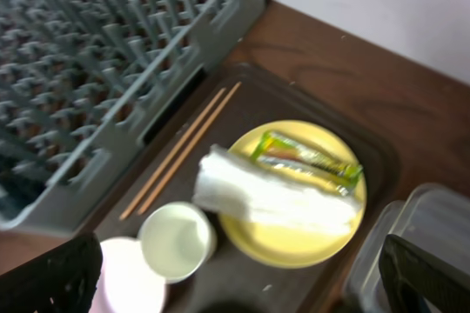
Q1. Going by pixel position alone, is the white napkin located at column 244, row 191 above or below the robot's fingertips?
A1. In the 2D image, the white napkin located at column 244, row 191 is above the robot's fingertips.

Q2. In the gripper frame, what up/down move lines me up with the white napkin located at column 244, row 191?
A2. Go 12.1 centimeters down.

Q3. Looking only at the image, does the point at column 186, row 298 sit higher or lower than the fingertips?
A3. In the image, the point at column 186, row 298 appears lower than the fingertips.

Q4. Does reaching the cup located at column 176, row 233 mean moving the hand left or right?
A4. My answer: left.

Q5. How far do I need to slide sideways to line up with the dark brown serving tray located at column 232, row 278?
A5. Probably 0.6 centimeters to the left.

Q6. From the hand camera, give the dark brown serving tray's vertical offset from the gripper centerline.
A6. Move 21.2 centimeters down.

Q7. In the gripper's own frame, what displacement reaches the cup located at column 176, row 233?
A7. It's 7.2 centimeters to the left, 14.9 centimeters down and 19.0 centimeters forward.

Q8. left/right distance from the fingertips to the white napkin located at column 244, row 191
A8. For the white napkin: 0.8 centimeters to the right.

